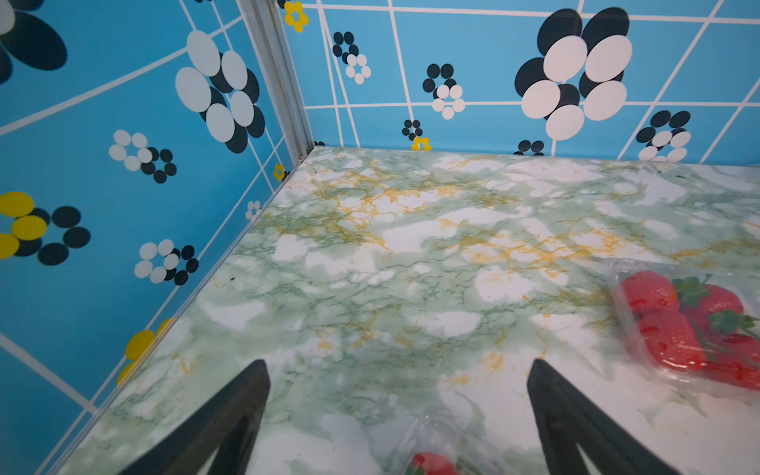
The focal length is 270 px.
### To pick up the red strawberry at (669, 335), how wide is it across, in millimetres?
around 36 mm

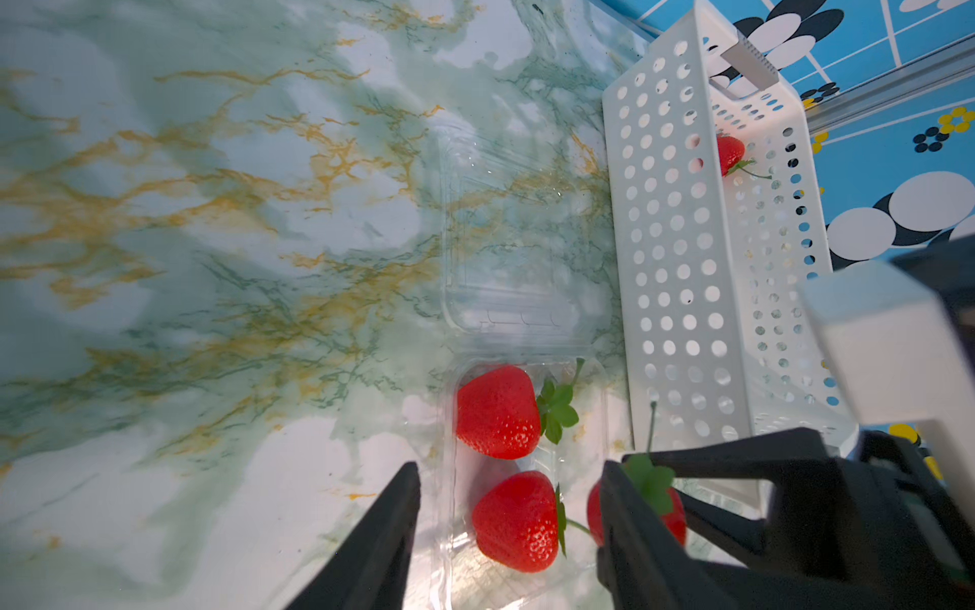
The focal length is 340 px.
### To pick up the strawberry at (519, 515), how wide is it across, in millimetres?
around 44 mm

